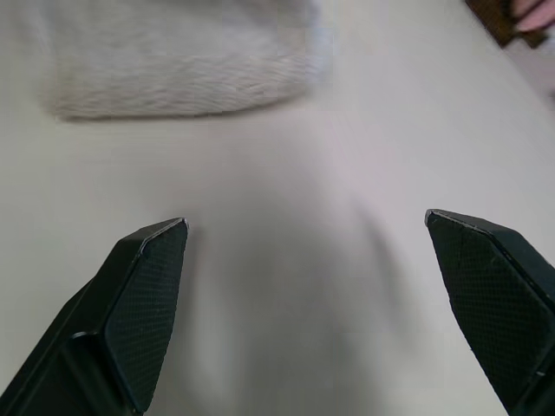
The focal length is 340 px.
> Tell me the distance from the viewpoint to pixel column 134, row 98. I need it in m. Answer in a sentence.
The distance from the camera to pixel column 134, row 98 is 0.129 meters.
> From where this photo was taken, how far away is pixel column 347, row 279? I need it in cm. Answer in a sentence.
Measured from the camera, pixel column 347, row 279 is 14.2 centimeters away.
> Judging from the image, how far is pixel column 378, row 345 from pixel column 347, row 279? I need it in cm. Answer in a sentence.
As the crow flies, pixel column 378, row 345 to pixel column 347, row 279 is 2.8 centimeters.
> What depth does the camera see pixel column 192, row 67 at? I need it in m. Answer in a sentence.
Pixel column 192, row 67 is at a depth of 0.148 meters.
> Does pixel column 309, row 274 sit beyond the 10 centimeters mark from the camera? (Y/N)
Y
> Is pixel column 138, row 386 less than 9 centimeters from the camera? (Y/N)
Y
